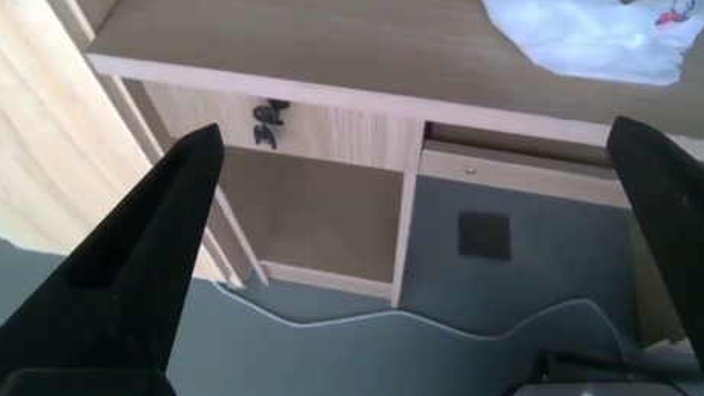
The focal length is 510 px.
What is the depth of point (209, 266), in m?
0.94
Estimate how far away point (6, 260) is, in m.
1.12
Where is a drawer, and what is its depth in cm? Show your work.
Pixel: (330, 134)
Edge pixels: (156, 108), (416, 146)
Apparent size = sqrt((416 - 156)**2 + (146 - 108)**2) = 263 px
Real size ~ 28.4 cm
Depth = focal length * real size / apparent size = 510 * 28.4 / 263 = 55.1 cm
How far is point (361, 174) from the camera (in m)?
1.09
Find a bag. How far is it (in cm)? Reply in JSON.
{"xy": [589, 36], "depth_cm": 41.5}
